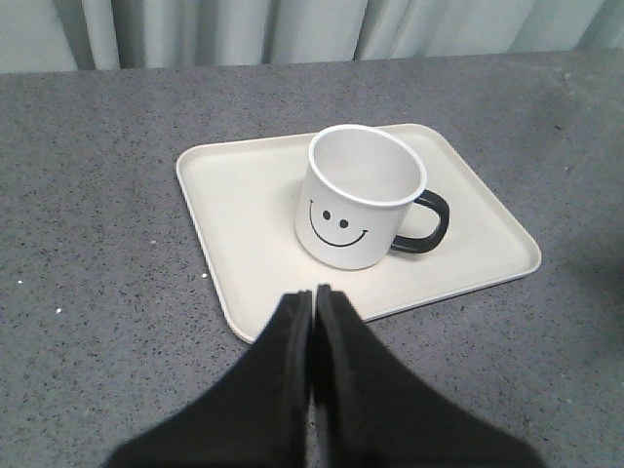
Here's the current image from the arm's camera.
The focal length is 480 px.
> how far away is point (394,394) from the camera in this shot
Give it in centimeters. Leave out the unit.
7.3
> how far away is point (538,136) from the camera in this shot
Give it in centimeters. Leave out the unit.
62.4
> how far away is point (188,339) from the camera in this shot
Give it in centimeters. Leave out the unit.
33.3
> how far away is point (181,205) from the camera in this shot
Give it in centimeters. Leave out the unit.
41.7
> how far away is point (232,200) from the camera in this shot
Give it in centimeters. Leave out the unit.
43.0
> how far away is point (158,276) from the camera in this shot
Give it in centimeters. Leave out the unit.
36.3
> From this vantage point, how far off is point (118,350)? Give it in centimeters. Leave out the unit.
31.8
> In the actual world, point (188,339) is how far from point (538,136)? Give it in centimeters. Leave out the unit.
51.2
